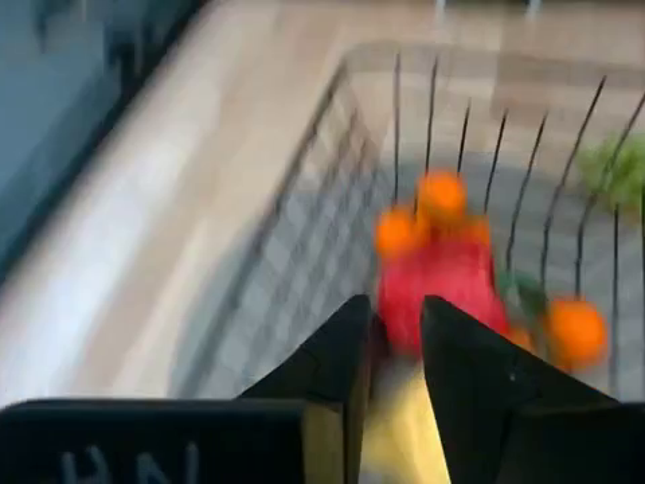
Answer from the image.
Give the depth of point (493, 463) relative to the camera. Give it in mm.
59
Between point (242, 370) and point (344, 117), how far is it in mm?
296
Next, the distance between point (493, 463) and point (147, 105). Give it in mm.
586
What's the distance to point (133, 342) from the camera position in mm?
368
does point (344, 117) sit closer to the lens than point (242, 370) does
no
